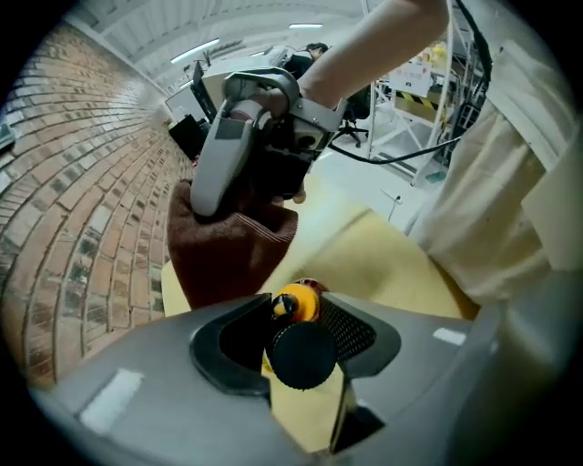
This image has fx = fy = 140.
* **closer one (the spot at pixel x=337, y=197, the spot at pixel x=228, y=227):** The spot at pixel x=228, y=227.
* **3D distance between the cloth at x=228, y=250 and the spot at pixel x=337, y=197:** 28.1 cm.
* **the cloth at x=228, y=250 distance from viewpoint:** 10.5 cm.
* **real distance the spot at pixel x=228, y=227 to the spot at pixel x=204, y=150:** 7.1 cm.
